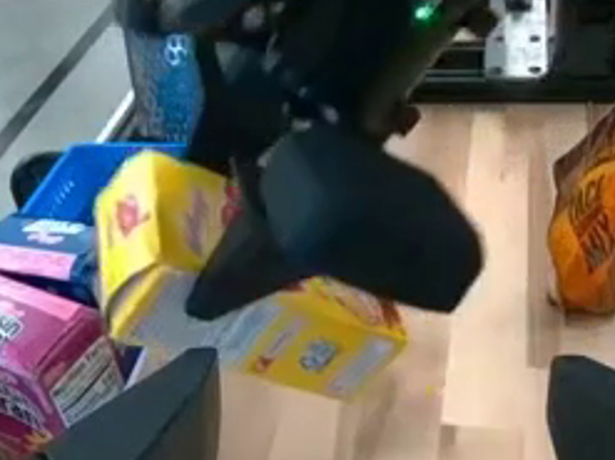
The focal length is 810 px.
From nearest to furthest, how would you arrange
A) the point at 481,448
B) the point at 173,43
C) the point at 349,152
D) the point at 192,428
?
the point at 192,428, the point at 349,152, the point at 481,448, the point at 173,43

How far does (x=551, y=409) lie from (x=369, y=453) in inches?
12.85

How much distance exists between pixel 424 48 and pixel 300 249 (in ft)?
0.27

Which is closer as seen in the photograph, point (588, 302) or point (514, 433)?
point (514, 433)

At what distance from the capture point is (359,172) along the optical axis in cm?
21.1

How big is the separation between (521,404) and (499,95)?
1.004 ft

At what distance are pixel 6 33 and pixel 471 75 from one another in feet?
8.67

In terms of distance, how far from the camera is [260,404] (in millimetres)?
454

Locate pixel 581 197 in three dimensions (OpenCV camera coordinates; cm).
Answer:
(14.8, -1.7, 43.4)

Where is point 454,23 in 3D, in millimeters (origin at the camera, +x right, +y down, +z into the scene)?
(45, -62, 245)

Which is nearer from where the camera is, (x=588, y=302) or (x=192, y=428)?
(x=192, y=428)

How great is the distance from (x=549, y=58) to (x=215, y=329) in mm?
450

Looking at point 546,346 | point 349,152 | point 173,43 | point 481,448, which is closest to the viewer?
point 349,152

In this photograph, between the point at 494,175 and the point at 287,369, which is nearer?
the point at 287,369

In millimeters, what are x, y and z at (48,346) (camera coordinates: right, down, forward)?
(-106, 48, 330)

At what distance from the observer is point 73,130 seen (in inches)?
93.44

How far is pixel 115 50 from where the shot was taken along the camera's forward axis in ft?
8.93

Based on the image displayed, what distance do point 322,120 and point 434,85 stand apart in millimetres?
432

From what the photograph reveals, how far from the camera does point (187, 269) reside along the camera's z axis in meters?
0.28

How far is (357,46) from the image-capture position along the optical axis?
0.25 m

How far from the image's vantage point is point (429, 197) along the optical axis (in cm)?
22.4

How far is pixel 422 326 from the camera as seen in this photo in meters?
0.48

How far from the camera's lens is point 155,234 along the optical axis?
0.28 m
